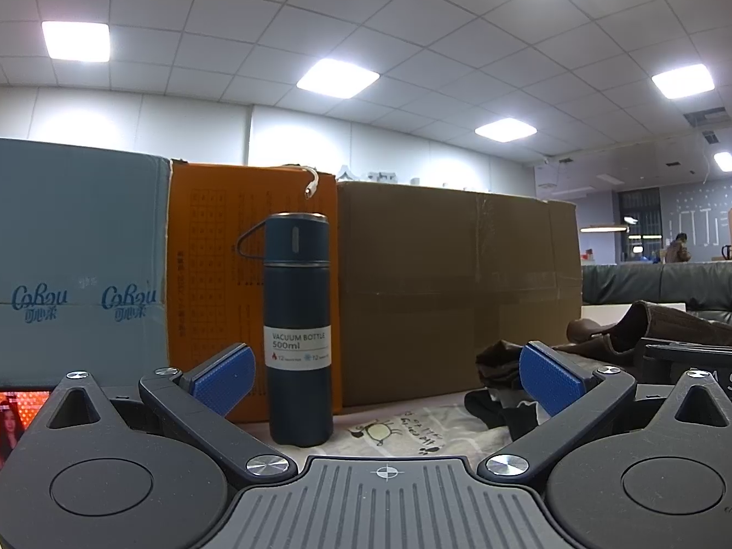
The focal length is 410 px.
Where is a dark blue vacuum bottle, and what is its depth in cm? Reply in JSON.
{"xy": [298, 238], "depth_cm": 36.0}
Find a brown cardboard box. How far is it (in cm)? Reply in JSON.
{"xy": [447, 273], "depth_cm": 52.9}
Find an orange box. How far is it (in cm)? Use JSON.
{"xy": [212, 285], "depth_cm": 39.6}
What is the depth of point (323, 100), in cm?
394.3
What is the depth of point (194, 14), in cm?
224.7
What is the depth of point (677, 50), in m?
2.427
